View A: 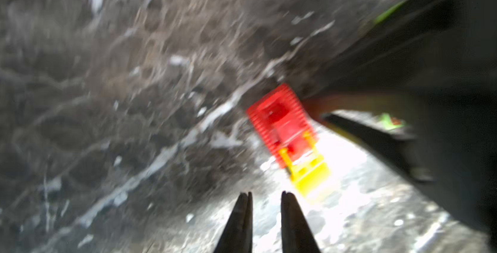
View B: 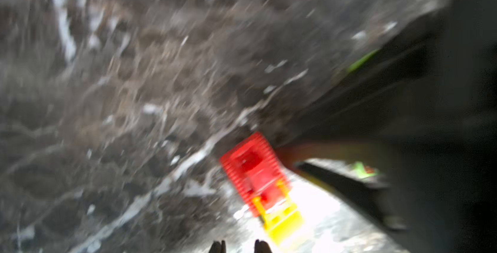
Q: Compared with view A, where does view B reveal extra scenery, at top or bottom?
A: Top
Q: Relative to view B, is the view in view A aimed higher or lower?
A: Lower
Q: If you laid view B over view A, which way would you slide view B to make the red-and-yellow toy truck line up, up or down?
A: Up
